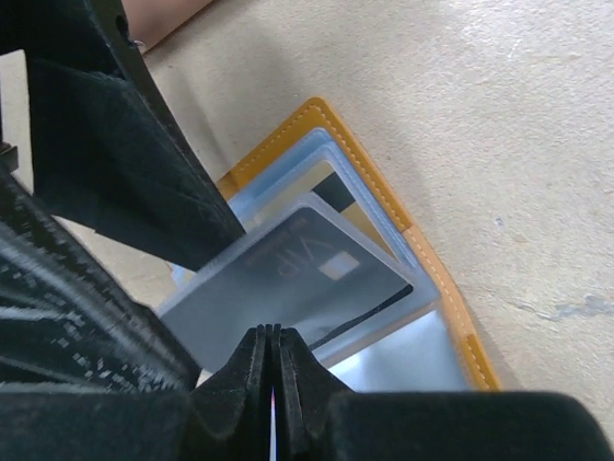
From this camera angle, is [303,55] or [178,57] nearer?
[303,55]

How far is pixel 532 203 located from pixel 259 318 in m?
0.093

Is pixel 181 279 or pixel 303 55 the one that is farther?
pixel 181 279

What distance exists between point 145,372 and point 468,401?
83mm

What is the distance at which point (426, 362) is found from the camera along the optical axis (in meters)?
0.167

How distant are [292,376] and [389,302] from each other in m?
0.072

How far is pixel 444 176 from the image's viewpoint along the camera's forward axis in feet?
0.534

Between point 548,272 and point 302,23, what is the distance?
4.82 inches

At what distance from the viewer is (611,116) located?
0.140 metres

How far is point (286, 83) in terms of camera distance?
0.607 feet

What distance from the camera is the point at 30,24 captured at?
12.3 centimetres

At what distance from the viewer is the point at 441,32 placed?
15.8cm

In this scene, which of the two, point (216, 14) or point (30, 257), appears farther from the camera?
point (216, 14)

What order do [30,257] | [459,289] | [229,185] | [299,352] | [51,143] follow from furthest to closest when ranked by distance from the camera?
[229,185], [459,289], [51,143], [299,352], [30,257]

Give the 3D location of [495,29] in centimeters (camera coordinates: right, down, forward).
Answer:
(5.8, -6.3, 15.1)

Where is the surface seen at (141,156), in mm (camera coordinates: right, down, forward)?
(-49, -22, 137)

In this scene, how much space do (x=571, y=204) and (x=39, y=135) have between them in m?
0.162

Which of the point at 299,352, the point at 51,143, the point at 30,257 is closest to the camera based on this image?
the point at 30,257

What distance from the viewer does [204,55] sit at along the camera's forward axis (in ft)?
0.658

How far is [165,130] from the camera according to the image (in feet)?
0.438

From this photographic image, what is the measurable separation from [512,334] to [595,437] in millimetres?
135

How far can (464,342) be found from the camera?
0.536ft

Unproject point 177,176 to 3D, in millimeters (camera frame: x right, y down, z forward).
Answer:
(-39, -16, 139)
